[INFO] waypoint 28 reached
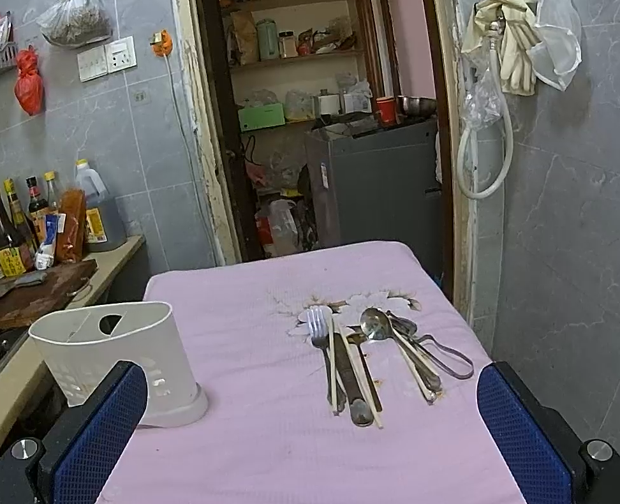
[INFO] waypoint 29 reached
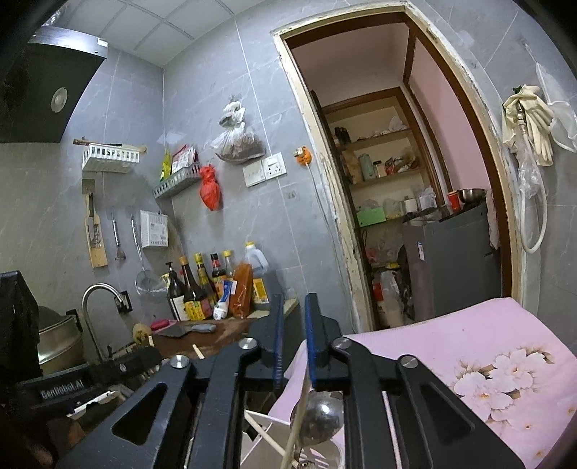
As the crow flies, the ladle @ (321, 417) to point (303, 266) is 69.4 centimeters.
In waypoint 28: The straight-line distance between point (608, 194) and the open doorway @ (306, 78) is 190.6 centimeters.
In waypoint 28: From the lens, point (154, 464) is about 33.0 centimeters away.
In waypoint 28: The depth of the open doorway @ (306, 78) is 216.9 centimeters.
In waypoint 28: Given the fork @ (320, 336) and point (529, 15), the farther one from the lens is point (529, 15).
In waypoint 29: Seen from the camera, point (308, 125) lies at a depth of 73.8 centimeters.
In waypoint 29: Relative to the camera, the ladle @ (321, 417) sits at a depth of 11.1 centimeters.
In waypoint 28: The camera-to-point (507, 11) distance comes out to 69.4 centimeters.
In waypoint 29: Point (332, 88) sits 175.8 centimeters from the camera.
